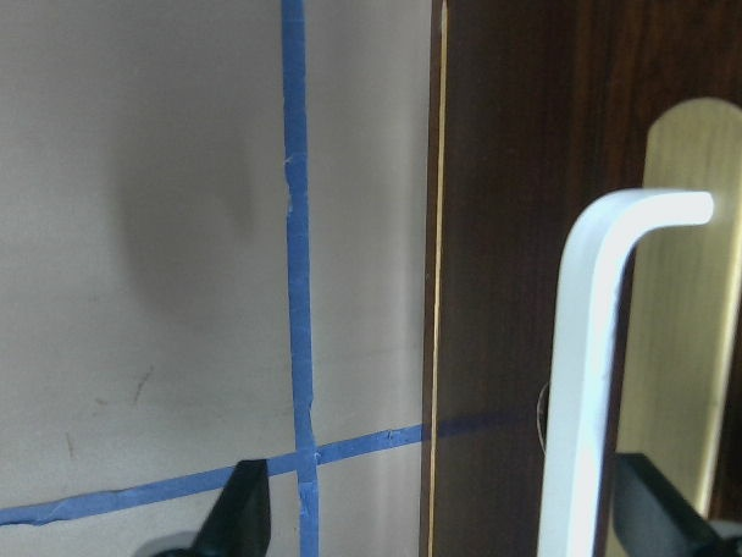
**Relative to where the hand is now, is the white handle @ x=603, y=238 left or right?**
right

